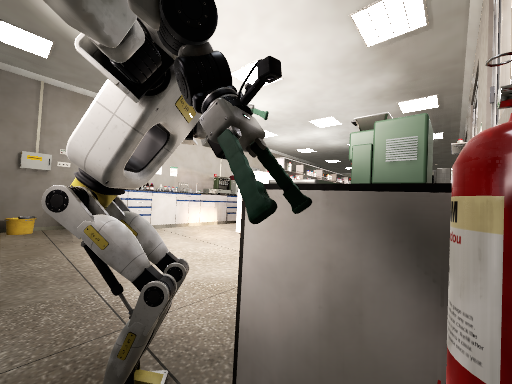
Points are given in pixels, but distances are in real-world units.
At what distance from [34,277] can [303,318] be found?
8.637ft

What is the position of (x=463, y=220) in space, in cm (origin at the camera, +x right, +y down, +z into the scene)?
(25.2, 3.5, 27.3)

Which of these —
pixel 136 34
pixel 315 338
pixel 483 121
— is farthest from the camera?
pixel 483 121

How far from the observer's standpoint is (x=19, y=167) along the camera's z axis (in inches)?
159.44

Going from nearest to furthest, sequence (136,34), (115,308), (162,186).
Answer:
(136,34) → (115,308) → (162,186)

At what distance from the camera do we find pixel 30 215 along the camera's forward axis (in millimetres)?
4169

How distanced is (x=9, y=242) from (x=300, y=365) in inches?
179.53

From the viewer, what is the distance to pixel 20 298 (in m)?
1.661

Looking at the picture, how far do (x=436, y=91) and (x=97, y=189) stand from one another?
5.284 metres

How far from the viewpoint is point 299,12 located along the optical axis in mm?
2480

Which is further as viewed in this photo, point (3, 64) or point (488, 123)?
point (3, 64)

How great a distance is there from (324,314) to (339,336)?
0.055 meters

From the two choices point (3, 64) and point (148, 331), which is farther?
point (3, 64)

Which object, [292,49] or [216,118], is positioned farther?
[292,49]

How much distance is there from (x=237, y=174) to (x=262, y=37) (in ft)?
10.802

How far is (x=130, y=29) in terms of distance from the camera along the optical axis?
1.674 feet

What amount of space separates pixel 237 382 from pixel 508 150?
924 millimetres

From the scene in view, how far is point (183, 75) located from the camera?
0.334m

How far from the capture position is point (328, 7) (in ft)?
7.863

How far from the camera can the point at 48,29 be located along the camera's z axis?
2.954 meters

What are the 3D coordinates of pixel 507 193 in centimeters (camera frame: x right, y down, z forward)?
(26.0, 0.2, 23.3)

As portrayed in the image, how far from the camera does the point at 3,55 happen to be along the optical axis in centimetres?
360.2

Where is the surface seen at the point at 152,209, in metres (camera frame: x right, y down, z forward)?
(-2.338, 0.395, 5.079)
